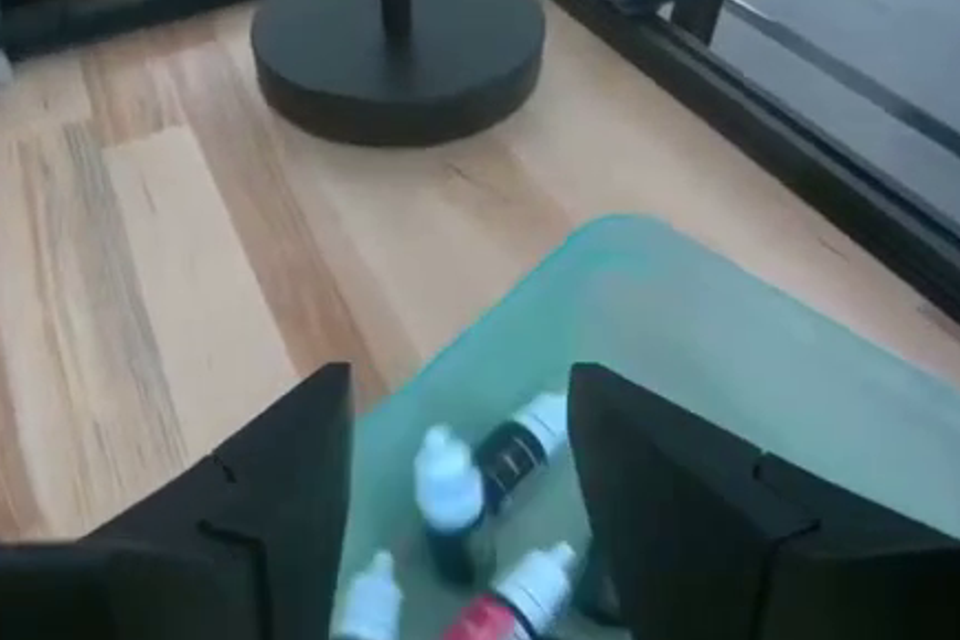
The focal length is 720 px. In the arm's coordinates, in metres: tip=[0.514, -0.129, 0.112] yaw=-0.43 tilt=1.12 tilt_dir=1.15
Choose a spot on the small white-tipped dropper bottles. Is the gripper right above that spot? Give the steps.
Small white-tipped dropper bottles: pixel (449, 488)
Where the gripper would land: (442, 622)
Offset right in the image ≈ 0.002 m
Offset up in the image ≈ 0.023 m
Image right, in the arm's axes = (cos(yaw), sin(yaw)) = (cos(-0.43), sin(-0.43)) = (0.909, -0.417)
Image up, in the arm's axes = (-sin(yaw), cos(yaw)) = (0.417, 0.909)
Move = offset right × image right + offset up × image up = 0.002 × (0.909, -0.417) + 0.023 × (0.417, 0.909) = (0.011, 0.020) m
Target = tip + move = (0.514, -0.129) + (0.011, 0.020) = (0.525, -0.109) m
Length of the move = √(0.011² + 0.020²) = 0.023 m
Lined up (within 0.02 m)? 0.023 ≥ 0.02, so no
